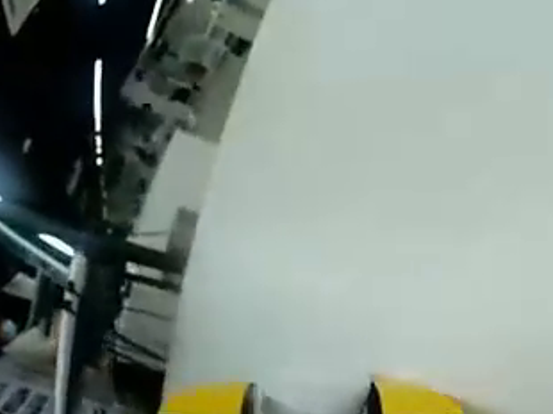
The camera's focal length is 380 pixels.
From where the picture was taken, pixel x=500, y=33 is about 11 cm away.
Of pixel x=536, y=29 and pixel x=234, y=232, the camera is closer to pixel x=536, y=29.
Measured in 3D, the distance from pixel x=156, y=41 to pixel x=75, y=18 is 116 cm.
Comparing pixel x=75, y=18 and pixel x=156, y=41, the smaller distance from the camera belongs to pixel x=75, y=18.
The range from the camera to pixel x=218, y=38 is 448 cm.
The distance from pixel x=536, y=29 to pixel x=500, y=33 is 2 cm.
